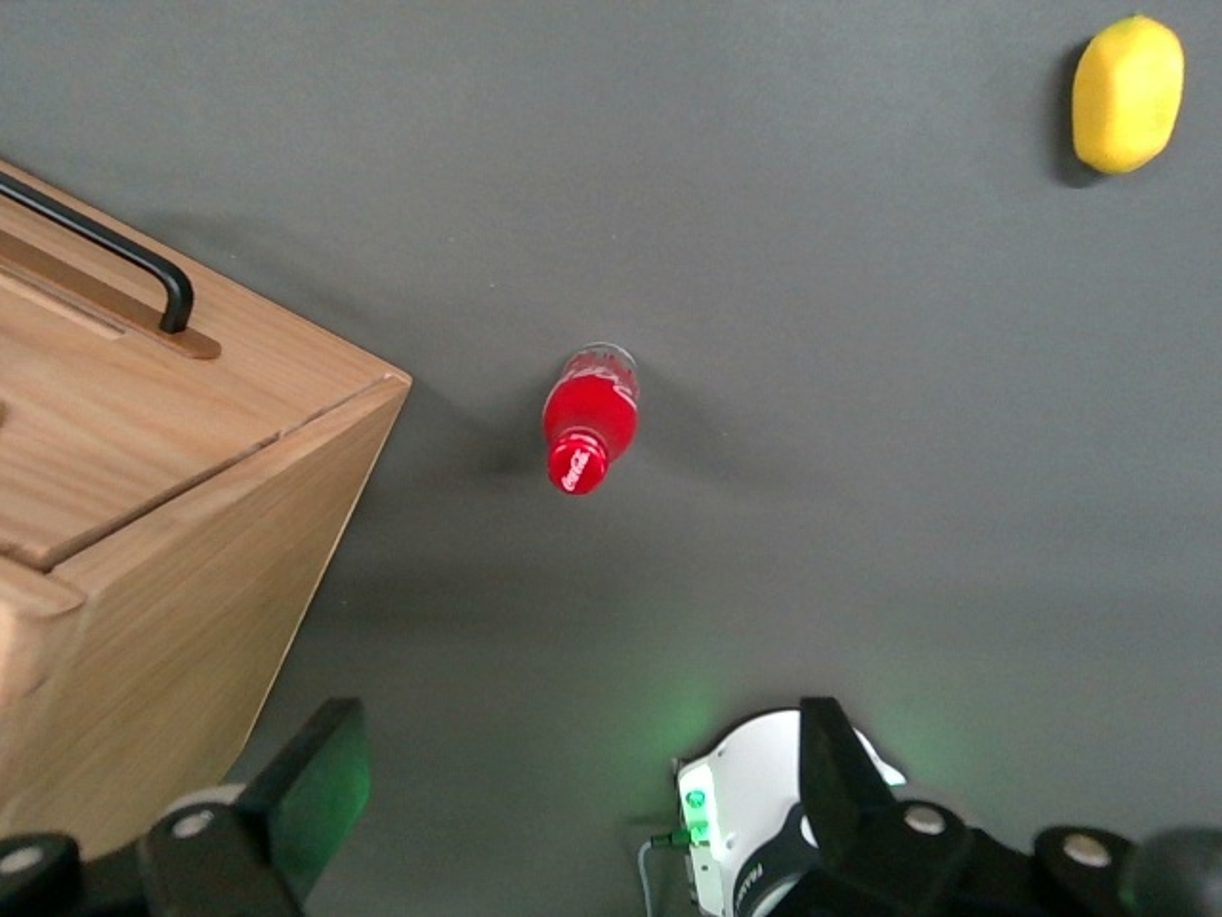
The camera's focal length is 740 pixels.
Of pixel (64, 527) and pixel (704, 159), pixel (704, 159) is lower.
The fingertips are 372 mm off the work surface.
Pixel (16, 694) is 338 mm above the work surface.
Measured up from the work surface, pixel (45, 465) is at 278 mm.
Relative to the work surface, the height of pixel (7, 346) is 217 mm.
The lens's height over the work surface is 501 mm.
